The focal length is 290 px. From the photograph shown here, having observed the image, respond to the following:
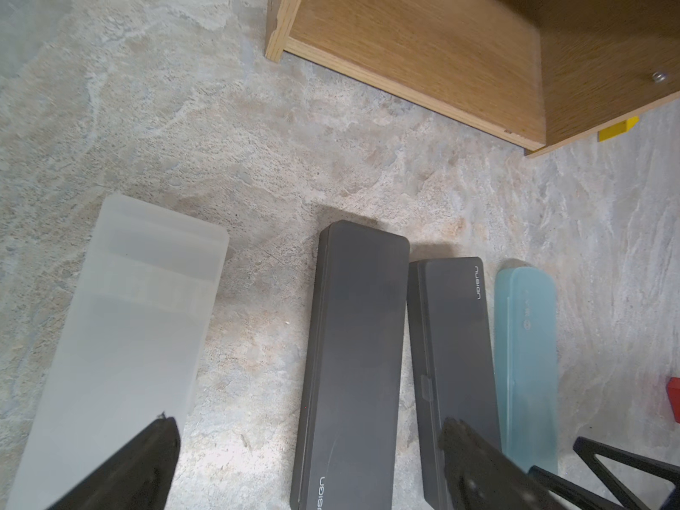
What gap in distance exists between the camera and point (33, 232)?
13.9 cm

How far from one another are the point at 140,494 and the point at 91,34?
22.7 centimetres

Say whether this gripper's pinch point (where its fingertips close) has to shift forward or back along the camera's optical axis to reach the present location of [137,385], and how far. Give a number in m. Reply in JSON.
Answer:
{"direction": "forward", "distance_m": 0.043}

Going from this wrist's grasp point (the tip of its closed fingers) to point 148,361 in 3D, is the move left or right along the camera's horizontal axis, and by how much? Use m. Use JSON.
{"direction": "left", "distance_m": 0.092}

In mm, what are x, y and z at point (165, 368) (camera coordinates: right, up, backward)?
(-94, -57, -143)

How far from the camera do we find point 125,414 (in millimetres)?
133

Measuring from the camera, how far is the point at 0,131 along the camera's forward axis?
0.136 meters

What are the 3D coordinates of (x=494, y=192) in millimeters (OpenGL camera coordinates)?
(160, 61, -318)

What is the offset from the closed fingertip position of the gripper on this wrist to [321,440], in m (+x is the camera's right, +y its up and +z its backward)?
(-0.003, -0.058, -0.086)

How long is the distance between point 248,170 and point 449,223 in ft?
0.625

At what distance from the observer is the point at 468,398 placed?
0.240m

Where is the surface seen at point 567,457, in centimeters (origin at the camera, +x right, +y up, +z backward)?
(25.0, -21.0, -33.5)

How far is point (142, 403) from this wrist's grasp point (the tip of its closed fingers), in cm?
10.5

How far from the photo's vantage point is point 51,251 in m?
0.141

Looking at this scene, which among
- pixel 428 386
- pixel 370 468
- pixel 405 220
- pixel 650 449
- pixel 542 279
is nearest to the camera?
pixel 370 468

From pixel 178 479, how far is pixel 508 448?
27.7 centimetres

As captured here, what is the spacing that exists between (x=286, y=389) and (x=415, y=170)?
0.673ft

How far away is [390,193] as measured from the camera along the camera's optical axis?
0.254 m

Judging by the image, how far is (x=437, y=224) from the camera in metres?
0.277

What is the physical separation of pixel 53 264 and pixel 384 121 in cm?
25.4

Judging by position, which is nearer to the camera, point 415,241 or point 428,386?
point 428,386

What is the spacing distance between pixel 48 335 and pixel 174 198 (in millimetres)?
96

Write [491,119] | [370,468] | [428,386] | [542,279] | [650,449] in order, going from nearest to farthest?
[370,468], [428,386], [491,119], [542,279], [650,449]

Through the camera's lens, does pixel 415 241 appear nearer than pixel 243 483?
No

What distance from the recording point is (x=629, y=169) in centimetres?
46.2

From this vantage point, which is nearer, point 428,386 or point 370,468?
point 370,468

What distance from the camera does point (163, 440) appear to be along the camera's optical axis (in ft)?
0.256
